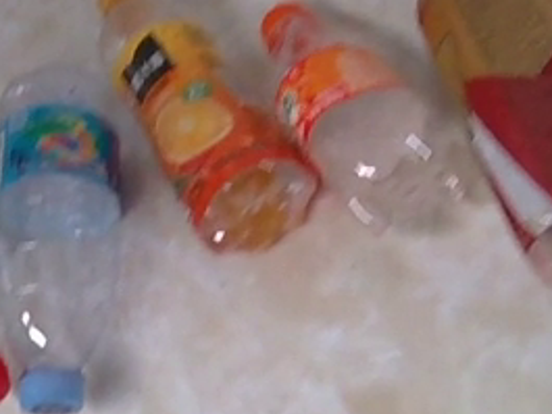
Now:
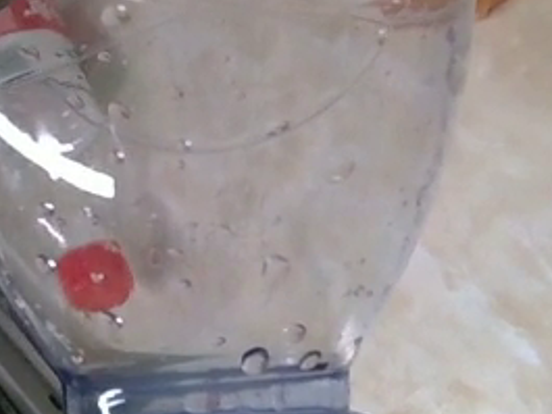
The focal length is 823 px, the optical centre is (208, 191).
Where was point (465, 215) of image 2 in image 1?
[221, 371]
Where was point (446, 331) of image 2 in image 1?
out of view
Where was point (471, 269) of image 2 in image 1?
[218, 406]
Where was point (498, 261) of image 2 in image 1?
[235, 403]
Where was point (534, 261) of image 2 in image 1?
[255, 406]
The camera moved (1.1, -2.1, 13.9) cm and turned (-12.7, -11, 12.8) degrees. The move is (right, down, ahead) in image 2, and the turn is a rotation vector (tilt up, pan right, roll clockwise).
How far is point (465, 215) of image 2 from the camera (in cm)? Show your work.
Match in image 1: (221, 371)
Lens distortion: small
Without the rotation = (221, 371) rotated by (12.7, 11, -12.8) degrees = (398, 164)
Disparity in x = 398 - 465 = -67 px
Pixels from centre = 398 - 208 = 190 px
Depth = (focal length * move right - pixels from centre * move ahead) / disparity = (823 * 1.1 - 190 * 13.9) / (-67) = (905.3 - 2641) / (-67) = -1735.7 / (-67) = 25.9 cm
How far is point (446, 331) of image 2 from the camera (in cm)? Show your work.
Match in image 1: out of view, so can't triangulate
Estimated depth: about 25.7 cm
